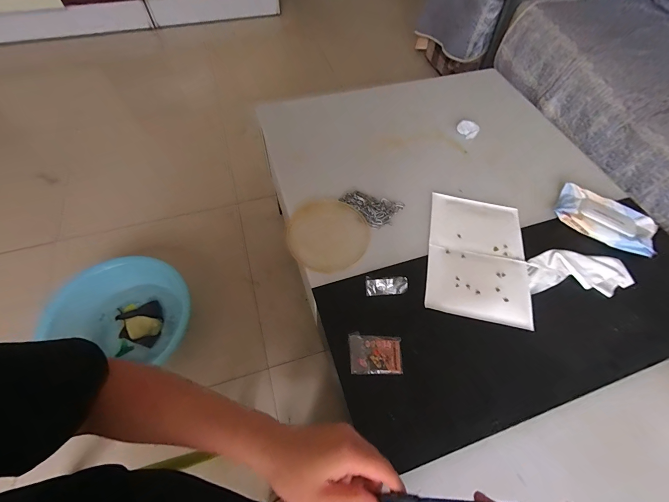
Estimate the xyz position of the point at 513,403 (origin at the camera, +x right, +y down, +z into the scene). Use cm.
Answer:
(25.6, 21.7, 42.7)

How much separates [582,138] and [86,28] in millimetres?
2357

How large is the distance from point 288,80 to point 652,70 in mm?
2073

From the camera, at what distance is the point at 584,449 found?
396 mm

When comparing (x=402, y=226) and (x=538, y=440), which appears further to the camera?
(x=402, y=226)

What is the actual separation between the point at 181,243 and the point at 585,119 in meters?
1.387

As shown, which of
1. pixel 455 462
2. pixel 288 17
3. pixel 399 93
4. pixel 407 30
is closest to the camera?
pixel 455 462

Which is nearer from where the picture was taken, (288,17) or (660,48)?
(660,48)

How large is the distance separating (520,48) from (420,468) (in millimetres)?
1279

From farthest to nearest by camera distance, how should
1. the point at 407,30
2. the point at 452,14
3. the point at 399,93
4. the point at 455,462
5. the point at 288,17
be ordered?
the point at 407,30, the point at 288,17, the point at 452,14, the point at 399,93, the point at 455,462

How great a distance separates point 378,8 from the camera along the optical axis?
1823mm

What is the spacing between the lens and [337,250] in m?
0.535

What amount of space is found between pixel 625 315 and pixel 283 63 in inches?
88.32

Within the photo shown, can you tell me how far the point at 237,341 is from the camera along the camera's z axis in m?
0.881

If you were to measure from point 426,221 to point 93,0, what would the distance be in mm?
2118

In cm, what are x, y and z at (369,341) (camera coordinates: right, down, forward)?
(5.4, 13.8, 45.6)

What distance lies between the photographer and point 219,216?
106.5 centimetres

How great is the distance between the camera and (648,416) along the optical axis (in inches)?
16.52

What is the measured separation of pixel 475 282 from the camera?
1.654ft

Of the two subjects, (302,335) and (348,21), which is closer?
(302,335)

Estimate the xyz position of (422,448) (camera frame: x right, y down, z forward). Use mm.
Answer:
(118, 264, 399)

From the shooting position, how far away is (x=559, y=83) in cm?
94.6

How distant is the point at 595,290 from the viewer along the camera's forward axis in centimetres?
50.4
